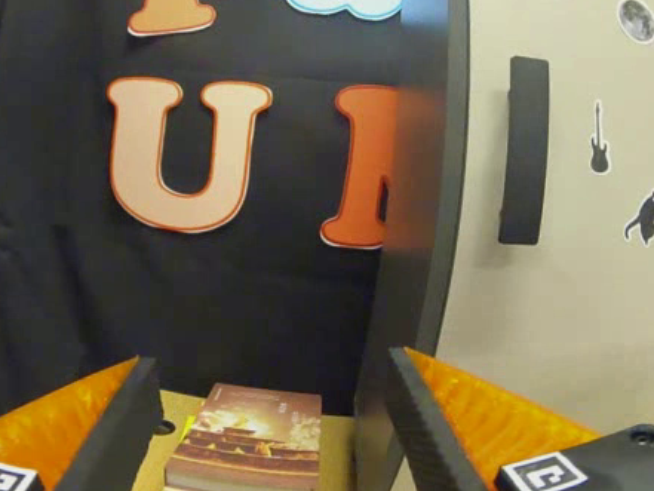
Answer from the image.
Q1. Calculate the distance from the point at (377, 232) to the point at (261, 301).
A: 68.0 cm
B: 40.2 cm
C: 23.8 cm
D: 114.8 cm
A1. C: 23.8 cm

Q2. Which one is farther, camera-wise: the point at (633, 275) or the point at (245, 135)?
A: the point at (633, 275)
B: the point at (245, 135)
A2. B: the point at (245, 135)

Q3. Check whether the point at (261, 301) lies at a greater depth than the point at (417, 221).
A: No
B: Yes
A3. B: Yes

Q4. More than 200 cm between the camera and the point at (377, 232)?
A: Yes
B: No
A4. B: No

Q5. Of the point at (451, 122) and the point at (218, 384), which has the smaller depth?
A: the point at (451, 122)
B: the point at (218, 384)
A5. A: the point at (451, 122)

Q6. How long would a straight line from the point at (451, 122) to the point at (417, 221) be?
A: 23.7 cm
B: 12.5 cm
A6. B: 12.5 cm

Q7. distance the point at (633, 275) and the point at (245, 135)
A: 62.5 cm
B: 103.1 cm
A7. A: 62.5 cm

